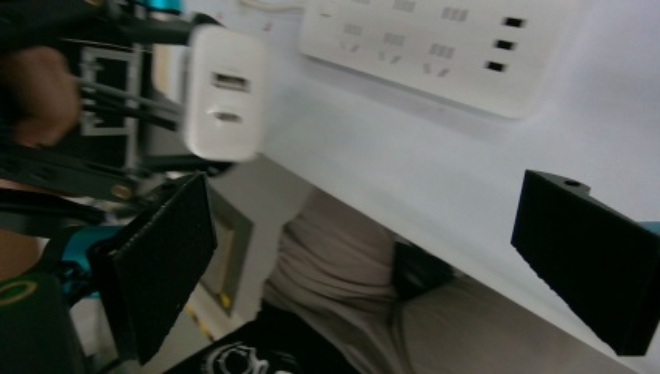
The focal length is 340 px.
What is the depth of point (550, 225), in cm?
8.9
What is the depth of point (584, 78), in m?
0.223
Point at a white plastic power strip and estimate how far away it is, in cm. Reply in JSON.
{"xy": [466, 50], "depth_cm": 23.8}
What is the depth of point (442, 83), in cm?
25.2
